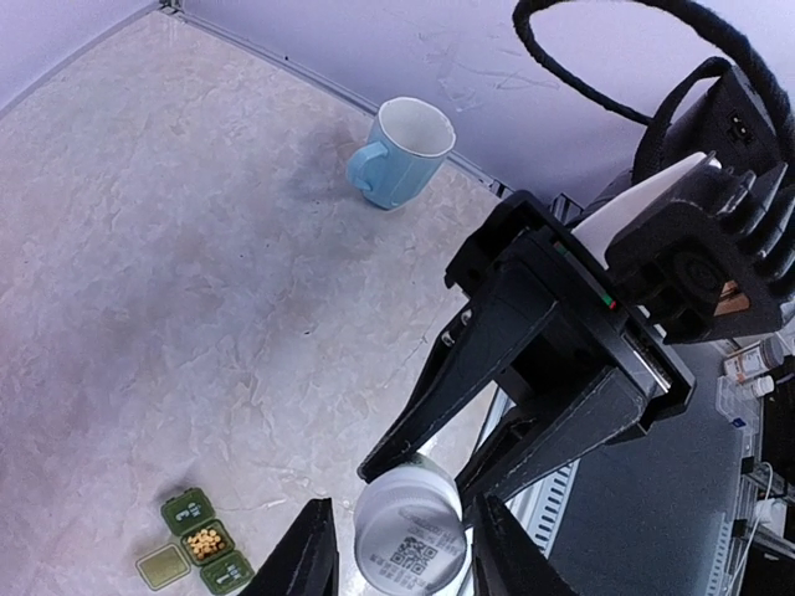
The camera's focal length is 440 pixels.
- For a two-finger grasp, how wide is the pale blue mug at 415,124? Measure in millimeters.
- 76 millimeters.
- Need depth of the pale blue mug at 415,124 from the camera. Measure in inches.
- 17.3 inches.
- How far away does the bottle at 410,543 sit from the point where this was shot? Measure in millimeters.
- 86 millimeters.
